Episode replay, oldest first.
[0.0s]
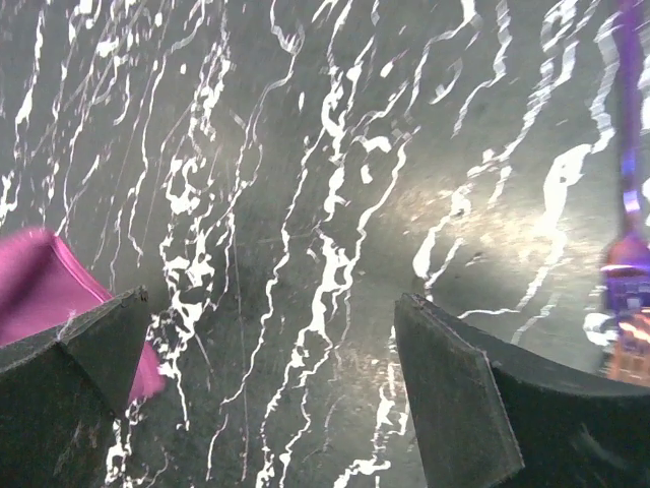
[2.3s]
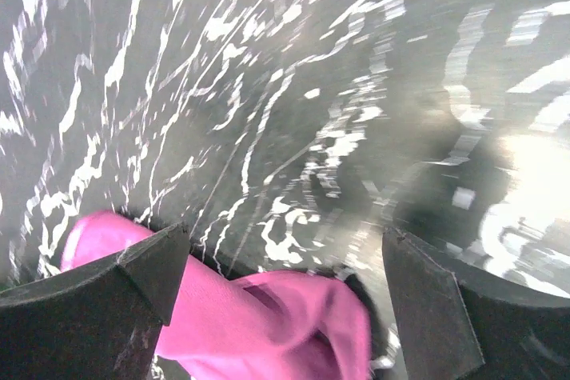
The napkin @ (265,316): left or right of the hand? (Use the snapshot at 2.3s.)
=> left
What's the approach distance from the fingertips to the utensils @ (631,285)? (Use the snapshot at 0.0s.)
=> ~4.9 centimetres
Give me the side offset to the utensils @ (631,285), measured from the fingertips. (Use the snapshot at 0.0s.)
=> 19.0 centimetres right
